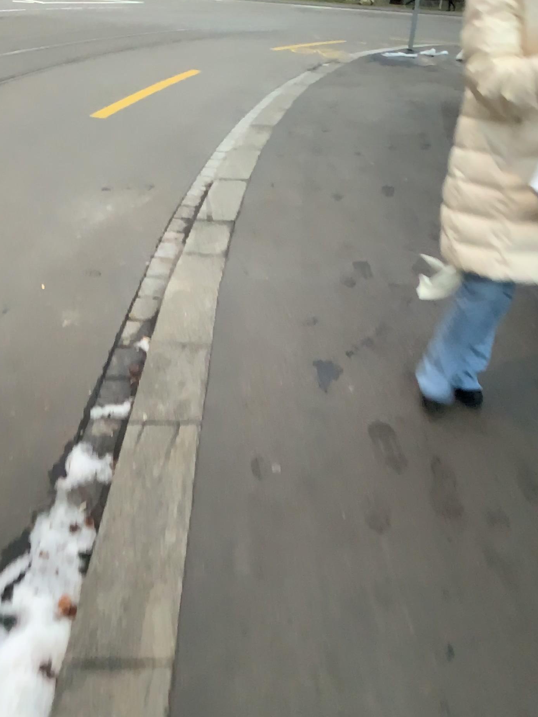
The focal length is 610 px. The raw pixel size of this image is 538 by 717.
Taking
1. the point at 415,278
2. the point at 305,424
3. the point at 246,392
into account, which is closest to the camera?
the point at 305,424

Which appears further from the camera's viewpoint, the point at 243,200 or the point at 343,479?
the point at 243,200

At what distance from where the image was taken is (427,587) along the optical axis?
1.53 metres

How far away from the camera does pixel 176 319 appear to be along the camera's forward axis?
2.61m

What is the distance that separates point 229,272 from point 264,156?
2.24 meters

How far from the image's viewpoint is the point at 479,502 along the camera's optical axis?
70.1 inches

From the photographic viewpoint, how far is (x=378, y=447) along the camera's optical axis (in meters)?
1.96

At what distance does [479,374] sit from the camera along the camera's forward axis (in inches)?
91.5

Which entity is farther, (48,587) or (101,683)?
(48,587)

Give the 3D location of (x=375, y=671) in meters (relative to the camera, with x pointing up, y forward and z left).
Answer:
(-0.68, 1.35, -0.23)

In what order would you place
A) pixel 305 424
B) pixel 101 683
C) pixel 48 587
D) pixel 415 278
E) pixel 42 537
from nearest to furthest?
pixel 101 683
pixel 48 587
pixel 42 537
pixel 305 424
pixel 415 278

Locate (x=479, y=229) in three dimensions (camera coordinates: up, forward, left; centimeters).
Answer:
(35, 166, -57)

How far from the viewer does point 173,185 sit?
431 centimetres

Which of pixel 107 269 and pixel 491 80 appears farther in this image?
pixel 107 269

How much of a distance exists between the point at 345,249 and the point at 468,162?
1.68 meters

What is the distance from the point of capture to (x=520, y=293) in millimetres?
2498

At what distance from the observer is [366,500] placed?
5.80ft

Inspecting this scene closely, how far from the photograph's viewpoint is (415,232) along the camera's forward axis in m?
3.59

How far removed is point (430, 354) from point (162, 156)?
3531mm

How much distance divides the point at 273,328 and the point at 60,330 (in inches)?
36.0

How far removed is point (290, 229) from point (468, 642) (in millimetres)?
2603

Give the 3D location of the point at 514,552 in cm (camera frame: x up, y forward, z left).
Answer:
(-52, 164, -65)

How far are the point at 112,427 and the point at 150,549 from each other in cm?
64
